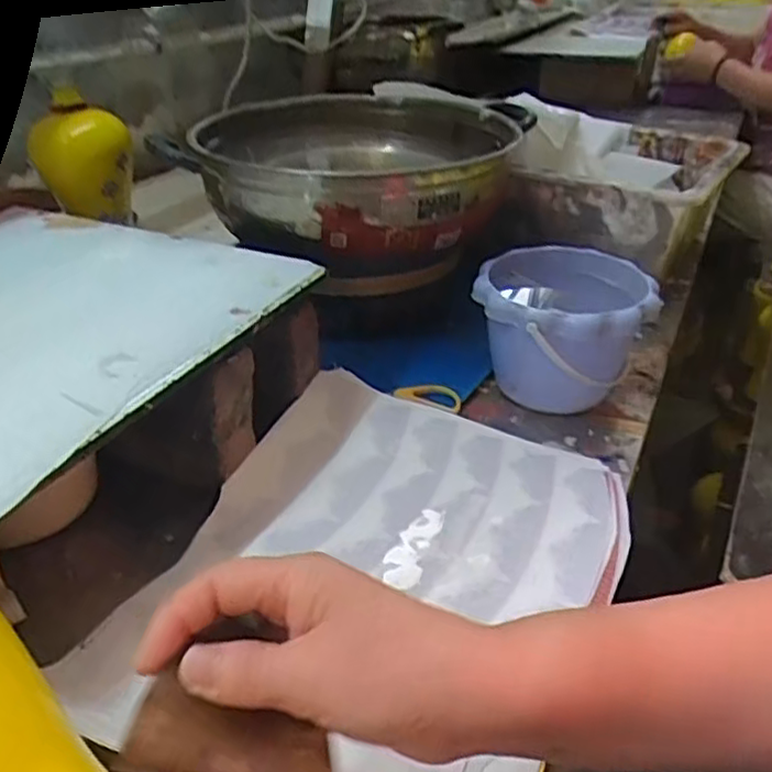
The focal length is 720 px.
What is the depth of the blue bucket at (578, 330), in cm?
69.9
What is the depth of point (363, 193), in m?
0.735
